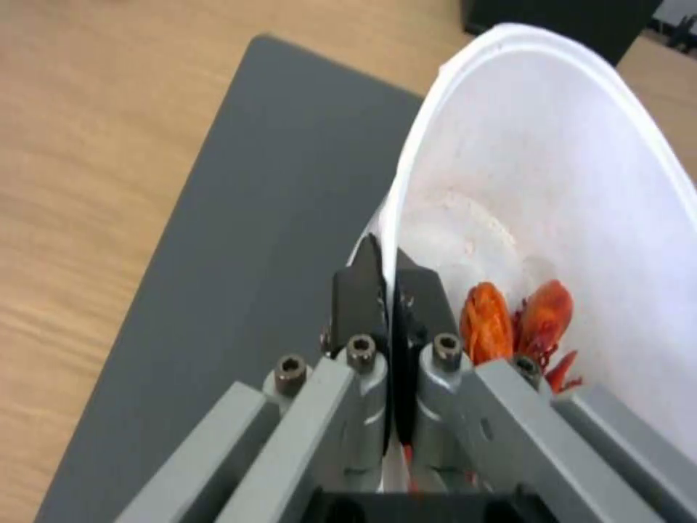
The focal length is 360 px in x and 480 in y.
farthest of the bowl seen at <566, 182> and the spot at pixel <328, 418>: The bowl seen at <566, 182>
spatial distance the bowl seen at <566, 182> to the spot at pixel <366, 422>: 19 cm
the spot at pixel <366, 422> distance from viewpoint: 9 cm
